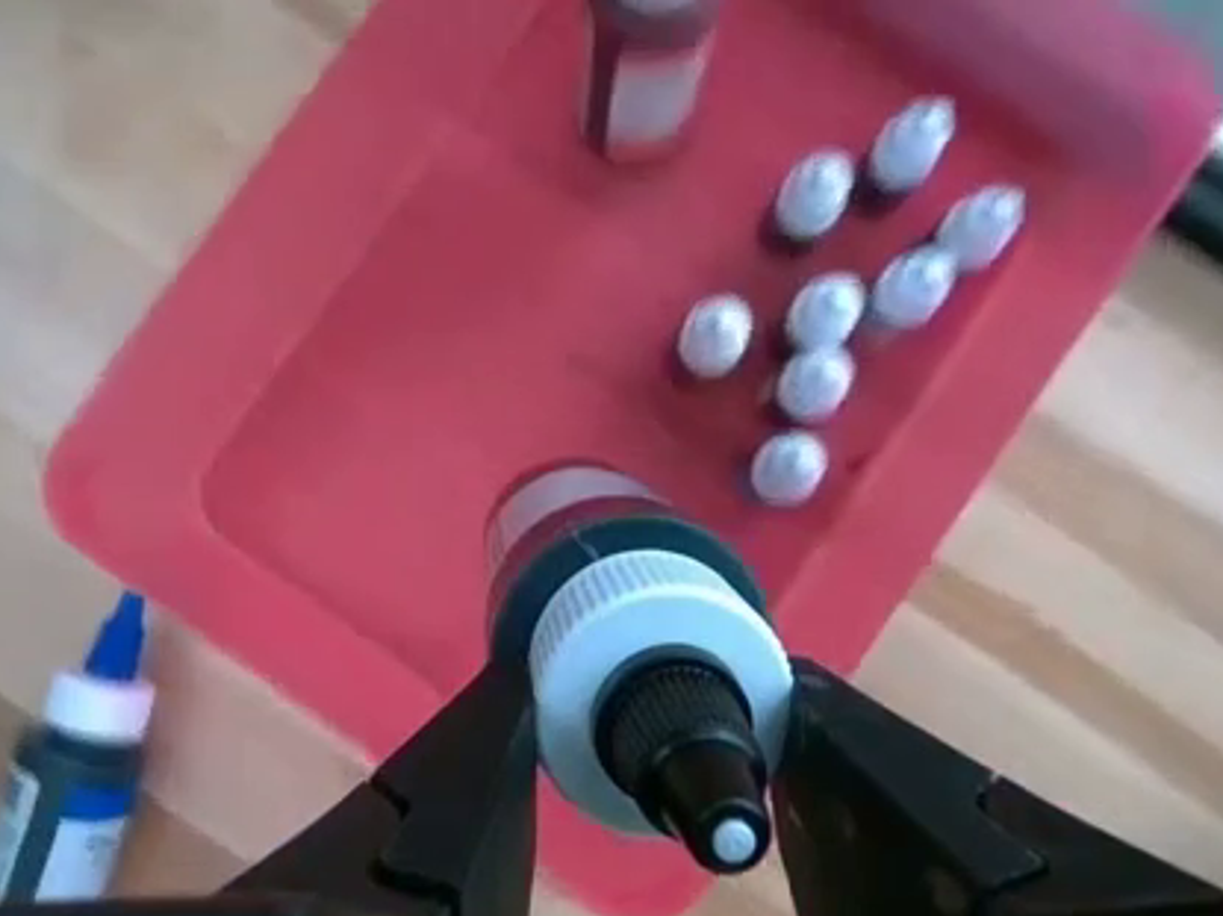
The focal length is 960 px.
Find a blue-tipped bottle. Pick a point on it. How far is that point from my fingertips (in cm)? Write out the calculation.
Where the fingertips would meet: pixel (661, 698), depth ≈ 10.9 cm
Blue-tipped bottle: pixel (72, 784), depth ≈ 26.0 cm
Ahead = object depth − fingertip depth = 26.0 − 10.9 = 15.1 cm
Right of the fingertips ≈ -14.6 cm
Down from the fingertips ≈ 5.0 cm
Distance = √(ahead² + right² + down²) = √(15.1² + (-14.6)² + 5.0²) = 21.6 cm
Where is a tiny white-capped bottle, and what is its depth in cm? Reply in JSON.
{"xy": [982, 222], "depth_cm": 25.2}
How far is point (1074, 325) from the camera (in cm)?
23.4
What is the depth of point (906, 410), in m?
0.29
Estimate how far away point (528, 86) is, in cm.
29.5
